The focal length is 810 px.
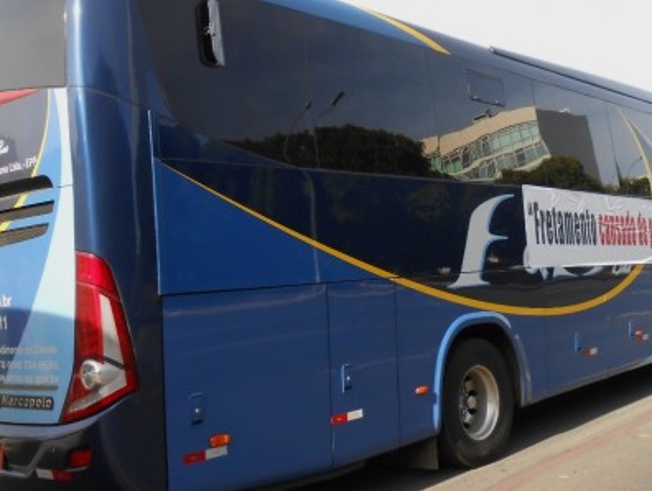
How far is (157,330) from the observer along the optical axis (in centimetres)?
425

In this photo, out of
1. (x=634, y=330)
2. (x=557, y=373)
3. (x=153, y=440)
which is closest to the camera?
(x=153, y=440)

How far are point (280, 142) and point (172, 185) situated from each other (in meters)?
0.87

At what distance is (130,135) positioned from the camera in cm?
427

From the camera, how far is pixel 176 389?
4305mm

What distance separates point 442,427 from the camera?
6116 millimetres

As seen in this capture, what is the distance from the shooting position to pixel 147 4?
4459 mm

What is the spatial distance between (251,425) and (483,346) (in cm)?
261

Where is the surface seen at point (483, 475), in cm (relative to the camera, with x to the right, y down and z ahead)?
(122, 178, 625)

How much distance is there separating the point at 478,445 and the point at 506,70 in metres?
3.35

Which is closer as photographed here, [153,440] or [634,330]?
[153,440]

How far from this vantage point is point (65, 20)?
4.35m

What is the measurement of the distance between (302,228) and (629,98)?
6.07 metres

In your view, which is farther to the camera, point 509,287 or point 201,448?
point 509,287

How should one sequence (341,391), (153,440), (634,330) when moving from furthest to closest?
1. (634,330)
2. (341,391)
3. (153,440)

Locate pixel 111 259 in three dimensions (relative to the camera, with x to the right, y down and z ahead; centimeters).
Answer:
(-108, 7, 415)

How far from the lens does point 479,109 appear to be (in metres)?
6.81

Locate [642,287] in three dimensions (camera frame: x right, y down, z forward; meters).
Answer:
(3.63, 0.48, 9.03)

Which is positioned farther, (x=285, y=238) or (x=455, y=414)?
(x=455, y=414)

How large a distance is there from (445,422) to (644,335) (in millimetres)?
3935

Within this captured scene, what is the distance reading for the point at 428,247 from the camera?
6.06 metres

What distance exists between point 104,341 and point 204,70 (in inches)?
63.6

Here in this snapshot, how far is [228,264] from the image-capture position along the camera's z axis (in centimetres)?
460
